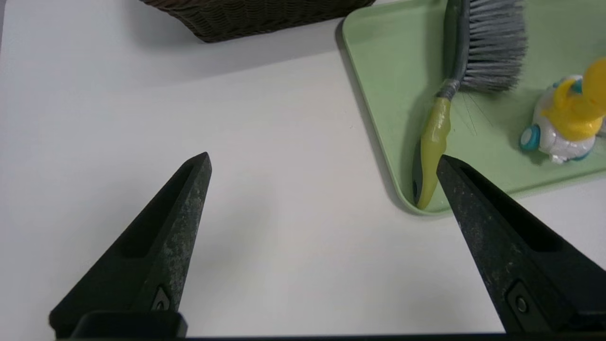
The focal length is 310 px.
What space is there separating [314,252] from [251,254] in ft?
0.205

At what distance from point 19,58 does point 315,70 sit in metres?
0.377

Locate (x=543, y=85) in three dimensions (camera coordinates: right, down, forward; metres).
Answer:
(0.281, -0.102, 0.351)

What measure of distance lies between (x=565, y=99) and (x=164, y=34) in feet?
1.500

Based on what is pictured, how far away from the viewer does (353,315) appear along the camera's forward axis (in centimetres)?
28.1

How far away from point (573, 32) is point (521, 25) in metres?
0.116

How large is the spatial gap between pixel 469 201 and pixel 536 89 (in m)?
0.347

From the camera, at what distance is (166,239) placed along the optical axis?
0.255 ft

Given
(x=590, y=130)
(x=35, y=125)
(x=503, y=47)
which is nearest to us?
(x=590, y=130)

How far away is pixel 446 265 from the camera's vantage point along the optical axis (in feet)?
0.961

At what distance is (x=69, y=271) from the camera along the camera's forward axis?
11.85 inches

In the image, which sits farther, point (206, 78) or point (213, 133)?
point (206, 78)

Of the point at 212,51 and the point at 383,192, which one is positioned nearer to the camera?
the point at 383,192

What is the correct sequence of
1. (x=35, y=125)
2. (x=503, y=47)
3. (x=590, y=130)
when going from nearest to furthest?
(x=590, y=130), (x=503, y=47), (x=35, y=125)

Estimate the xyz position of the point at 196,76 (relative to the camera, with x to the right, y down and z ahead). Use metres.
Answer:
(-0.129, -0.116, 0.370)

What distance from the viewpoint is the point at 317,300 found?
28.6 centimetres

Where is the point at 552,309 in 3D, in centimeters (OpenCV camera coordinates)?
(5.5, 3.0, 6.7)

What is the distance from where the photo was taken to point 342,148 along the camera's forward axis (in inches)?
13.17

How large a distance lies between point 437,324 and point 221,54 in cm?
37.8

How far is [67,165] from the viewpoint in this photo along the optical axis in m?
0.337

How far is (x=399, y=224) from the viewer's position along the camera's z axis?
307mm

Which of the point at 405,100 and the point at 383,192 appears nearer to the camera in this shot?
the point at 383,192

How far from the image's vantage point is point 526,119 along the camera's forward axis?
1.111 feet
